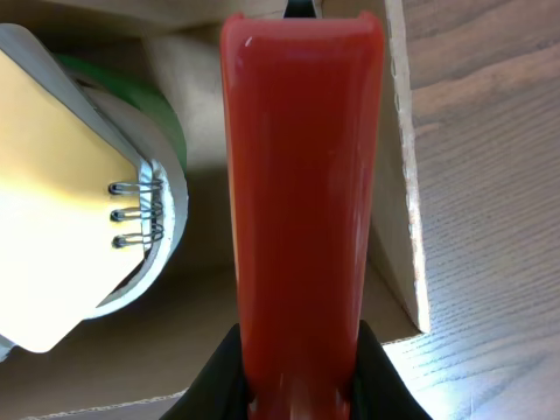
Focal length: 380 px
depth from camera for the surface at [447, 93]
20.4 cm
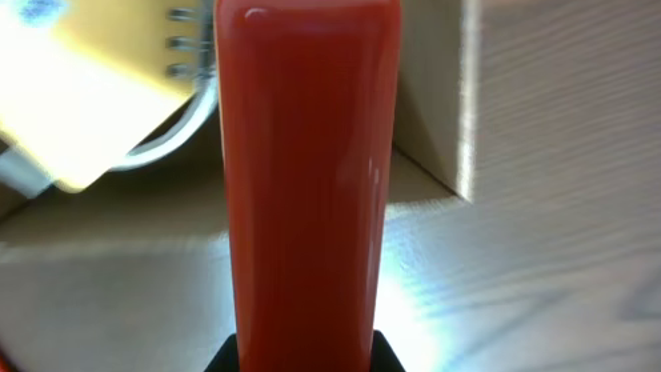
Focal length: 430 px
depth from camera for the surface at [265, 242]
6.0 cm
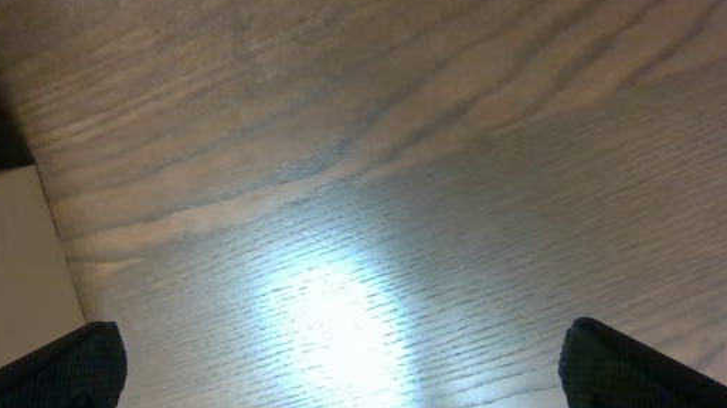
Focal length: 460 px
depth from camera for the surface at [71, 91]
24.3 cm
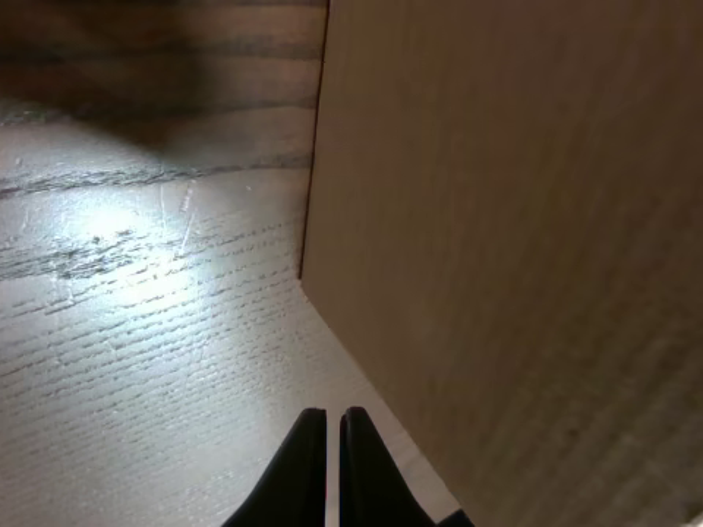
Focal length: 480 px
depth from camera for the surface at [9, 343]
10.5 cm
